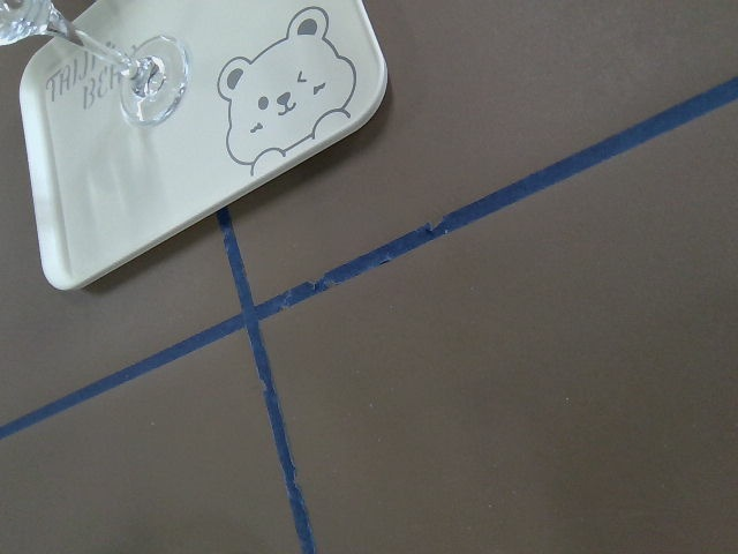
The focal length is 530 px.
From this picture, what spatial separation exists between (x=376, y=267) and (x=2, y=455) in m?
0.360

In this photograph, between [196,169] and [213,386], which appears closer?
[213,386]

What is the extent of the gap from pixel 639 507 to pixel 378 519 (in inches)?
5.09

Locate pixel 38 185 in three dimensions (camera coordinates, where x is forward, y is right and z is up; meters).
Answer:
(0.440, -0.274, 0.074)

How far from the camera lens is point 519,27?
0.955ft

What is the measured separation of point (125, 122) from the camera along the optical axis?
0.418 metres

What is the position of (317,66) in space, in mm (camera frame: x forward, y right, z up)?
(343, -34, 134)

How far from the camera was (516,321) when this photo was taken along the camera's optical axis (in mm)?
271

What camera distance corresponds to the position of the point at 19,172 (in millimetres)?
474

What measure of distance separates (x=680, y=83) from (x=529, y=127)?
7.1 centimetres

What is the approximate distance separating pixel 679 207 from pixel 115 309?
1.212ft

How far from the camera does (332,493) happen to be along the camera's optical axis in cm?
30.2

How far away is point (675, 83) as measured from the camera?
254 mm

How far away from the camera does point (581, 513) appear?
0.810 feet

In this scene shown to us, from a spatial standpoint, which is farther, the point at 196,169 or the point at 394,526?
the point at 196,169

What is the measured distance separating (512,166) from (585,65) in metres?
0.062

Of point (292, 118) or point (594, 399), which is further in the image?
point (292, 118)

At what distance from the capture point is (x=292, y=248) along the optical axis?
0.335 metres

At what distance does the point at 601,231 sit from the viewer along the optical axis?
10.21 inches

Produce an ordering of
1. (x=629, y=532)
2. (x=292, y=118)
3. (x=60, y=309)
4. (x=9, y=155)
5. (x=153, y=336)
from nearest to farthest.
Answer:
(x=629, y=532) < (x=292, y=118) < (x=153, y=336) < (x=60, y=309) < (x=9, y=155)

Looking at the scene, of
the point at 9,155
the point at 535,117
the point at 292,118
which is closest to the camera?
the point at 535,117

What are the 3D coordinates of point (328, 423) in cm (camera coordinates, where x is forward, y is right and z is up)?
(30.9, -2.5, -8.6)

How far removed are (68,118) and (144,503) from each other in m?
0.318
